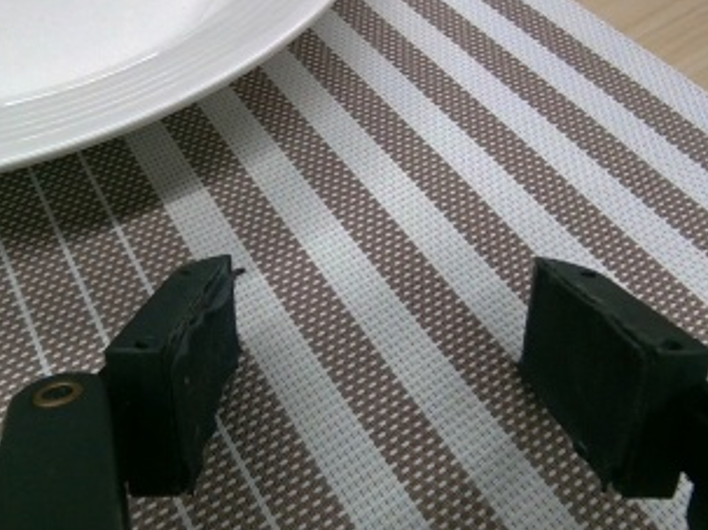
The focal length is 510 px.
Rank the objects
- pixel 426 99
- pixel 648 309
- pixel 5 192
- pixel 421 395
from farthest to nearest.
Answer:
pixel 426 99, pixel 5 192, pixel 421 395, pixel 648 309

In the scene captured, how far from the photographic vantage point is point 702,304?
0.378 ft

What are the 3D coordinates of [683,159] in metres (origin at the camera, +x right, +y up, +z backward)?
(0.088, 0.028, -0.138)

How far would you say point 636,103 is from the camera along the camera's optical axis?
14.8 cm

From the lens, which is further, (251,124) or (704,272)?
(251,124)

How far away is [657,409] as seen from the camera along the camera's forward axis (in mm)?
65

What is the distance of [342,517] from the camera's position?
0.091m

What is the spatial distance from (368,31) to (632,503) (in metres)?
0.146

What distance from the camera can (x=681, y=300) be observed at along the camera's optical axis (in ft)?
0.379

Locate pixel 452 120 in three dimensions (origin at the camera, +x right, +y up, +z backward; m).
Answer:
(0.027, 0.041, -0.143)

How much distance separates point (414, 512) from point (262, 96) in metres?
0.115

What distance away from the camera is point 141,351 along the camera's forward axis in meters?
0.063

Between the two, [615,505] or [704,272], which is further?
[704,272]

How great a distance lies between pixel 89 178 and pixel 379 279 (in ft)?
0.262

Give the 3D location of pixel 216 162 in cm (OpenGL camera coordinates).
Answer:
(-3.7, 2.7, -13.3)

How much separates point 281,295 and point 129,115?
4.8 centimetres

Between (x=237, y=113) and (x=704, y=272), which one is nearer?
(x=704, y=272)

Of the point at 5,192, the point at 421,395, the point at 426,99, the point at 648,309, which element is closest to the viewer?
the point at 648,309

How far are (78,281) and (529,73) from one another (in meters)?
0.137

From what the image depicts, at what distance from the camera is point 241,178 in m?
0.131

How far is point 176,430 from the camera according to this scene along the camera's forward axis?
0.066m

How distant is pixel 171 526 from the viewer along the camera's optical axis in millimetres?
89

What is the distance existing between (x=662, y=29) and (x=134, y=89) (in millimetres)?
164
